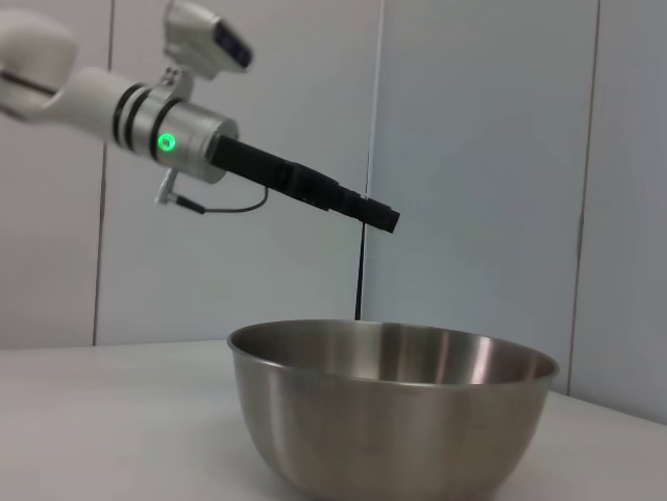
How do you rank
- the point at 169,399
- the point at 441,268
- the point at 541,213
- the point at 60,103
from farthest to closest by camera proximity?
the point at 441,268 > the point at 541,213 > the point at 169,399 > the point at 60,103

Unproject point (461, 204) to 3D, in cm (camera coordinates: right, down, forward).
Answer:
(16.2, -6.4, 84.7)

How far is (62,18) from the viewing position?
0.80 metres

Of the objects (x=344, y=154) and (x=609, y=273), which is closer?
(x=609, y=273)

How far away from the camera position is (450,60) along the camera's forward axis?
0.85 meters

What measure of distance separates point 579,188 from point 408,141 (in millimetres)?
288

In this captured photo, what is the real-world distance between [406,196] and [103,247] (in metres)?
0.43

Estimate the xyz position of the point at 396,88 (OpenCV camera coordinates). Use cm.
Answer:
(8.3, -24.2, 93.6)

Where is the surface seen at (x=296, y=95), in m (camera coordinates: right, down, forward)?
(-0.064, -0.227, 0.916)

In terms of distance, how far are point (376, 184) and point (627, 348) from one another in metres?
0.44

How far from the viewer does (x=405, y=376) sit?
54.2 cm

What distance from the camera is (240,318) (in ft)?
3.03

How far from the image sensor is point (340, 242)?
3.190 feet

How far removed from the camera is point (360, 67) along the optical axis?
3.094 feet

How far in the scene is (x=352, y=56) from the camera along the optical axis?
0.94 m

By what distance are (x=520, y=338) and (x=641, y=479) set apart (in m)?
0.30

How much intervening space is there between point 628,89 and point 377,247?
43.0 centimetres

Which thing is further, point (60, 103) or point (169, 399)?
point (169, 399)

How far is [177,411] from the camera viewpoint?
0.59 m

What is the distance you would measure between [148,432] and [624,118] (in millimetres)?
556

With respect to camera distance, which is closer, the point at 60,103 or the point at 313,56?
the point at 60,103

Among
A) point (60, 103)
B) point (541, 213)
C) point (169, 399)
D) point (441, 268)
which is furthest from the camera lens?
point (441, 268)

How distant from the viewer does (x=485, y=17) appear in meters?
0.81
